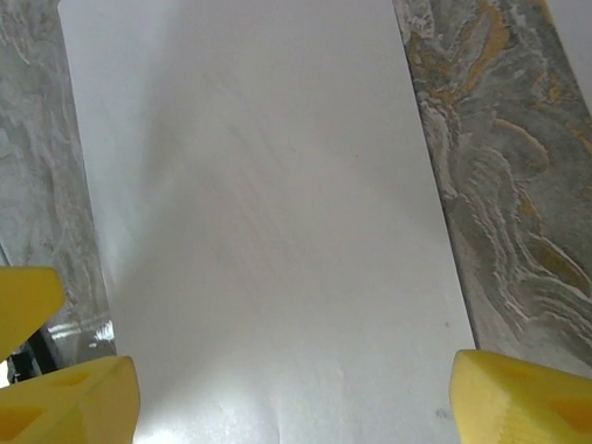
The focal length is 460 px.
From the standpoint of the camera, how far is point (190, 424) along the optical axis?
0.710 ft

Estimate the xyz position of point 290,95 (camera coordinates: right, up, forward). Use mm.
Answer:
(-2, 43, 152)

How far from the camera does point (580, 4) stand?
0.306 ft

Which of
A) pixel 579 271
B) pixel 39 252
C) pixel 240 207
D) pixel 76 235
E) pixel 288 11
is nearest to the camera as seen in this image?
pixel 579 271

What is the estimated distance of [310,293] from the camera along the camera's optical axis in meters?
0.15

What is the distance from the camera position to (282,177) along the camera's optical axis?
15.8 centimetres

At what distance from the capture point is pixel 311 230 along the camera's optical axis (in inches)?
5.96

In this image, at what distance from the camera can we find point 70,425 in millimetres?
68

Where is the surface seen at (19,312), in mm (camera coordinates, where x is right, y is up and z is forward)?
(-98, -32, 161)

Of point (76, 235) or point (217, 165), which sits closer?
point (217, 165)

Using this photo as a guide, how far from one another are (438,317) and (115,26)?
0.687 feet

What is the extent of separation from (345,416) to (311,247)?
2.19 inches

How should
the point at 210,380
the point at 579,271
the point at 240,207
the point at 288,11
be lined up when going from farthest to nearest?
the point at 210,380
the point at 240,207
the point at 288,11
the point at 579,271

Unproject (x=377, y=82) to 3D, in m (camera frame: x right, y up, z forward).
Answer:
(0.023, 0.040, 0.129)

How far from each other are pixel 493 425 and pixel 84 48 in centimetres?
26.8

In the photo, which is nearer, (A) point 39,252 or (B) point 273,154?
(B) point 273,154

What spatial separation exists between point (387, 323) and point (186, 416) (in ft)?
0.43

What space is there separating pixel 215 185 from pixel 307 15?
7.5cm

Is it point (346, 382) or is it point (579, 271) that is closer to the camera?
point (579, 271)

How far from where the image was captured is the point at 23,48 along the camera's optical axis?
320 millimetres

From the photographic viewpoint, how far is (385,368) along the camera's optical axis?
0.450 ft

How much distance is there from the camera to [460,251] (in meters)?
0.12

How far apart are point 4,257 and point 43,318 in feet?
0.95
